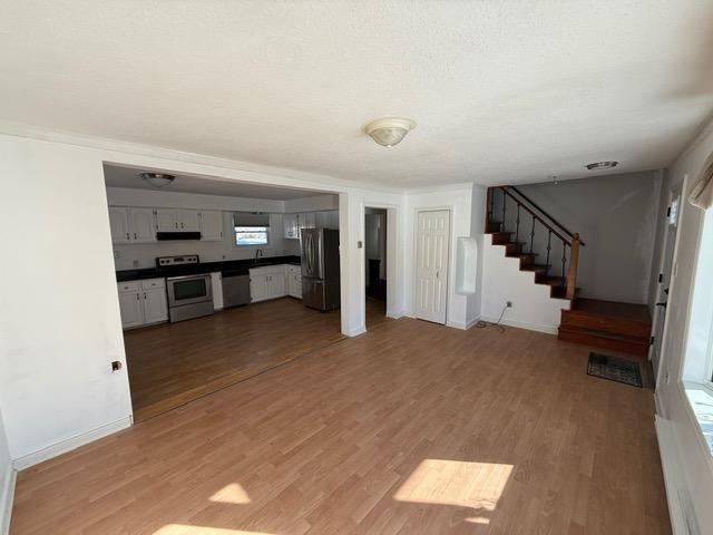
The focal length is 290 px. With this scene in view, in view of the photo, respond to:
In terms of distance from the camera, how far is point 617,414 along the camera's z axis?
2.63 meters

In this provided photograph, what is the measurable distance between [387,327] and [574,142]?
3.58 meters

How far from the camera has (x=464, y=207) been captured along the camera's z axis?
4.62 m

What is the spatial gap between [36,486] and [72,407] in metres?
0.50

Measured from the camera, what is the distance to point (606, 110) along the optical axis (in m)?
1.73

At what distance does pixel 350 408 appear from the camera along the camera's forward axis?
2762 mm

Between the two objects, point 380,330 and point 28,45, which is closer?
point 28,45

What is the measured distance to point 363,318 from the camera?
4820mm

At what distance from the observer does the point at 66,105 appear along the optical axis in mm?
1615

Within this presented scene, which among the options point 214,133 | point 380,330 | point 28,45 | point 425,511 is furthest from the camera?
point 380,330

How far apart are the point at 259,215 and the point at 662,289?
716 centimetres

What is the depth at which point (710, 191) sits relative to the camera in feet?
5.04

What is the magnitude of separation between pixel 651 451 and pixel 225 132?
393 centimetres

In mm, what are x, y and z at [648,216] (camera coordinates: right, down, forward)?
(4511, -782, 4469)

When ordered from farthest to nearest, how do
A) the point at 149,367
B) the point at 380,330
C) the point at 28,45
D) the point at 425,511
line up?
the point at 380,330 → the point at 149,367 → the point at 425,511 → the point at 28,45

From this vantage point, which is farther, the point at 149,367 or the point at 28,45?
the point at 149,367

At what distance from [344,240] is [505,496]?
3425 millimetres

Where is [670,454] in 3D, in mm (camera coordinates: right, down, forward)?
(2171, 1292, 2006)

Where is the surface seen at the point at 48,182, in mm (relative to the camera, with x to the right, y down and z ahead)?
(-2205, -610, 2074)

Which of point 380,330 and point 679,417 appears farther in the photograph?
point 380,330

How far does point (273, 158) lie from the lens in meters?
2.86

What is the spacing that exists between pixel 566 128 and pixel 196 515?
3.46 metres

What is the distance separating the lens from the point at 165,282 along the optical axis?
521cm
